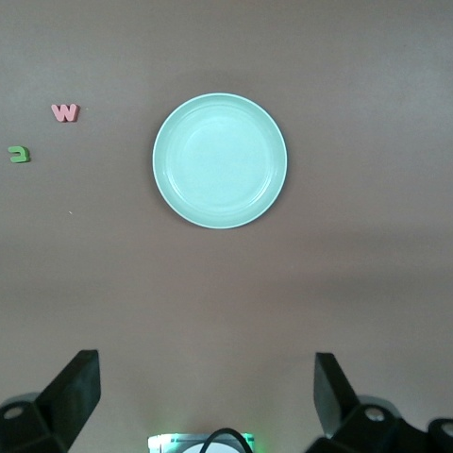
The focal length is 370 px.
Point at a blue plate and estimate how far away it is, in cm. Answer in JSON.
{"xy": [220, 151], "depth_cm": 55.4}
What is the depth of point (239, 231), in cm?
58.8
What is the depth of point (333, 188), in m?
0.578
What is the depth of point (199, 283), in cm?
60.6
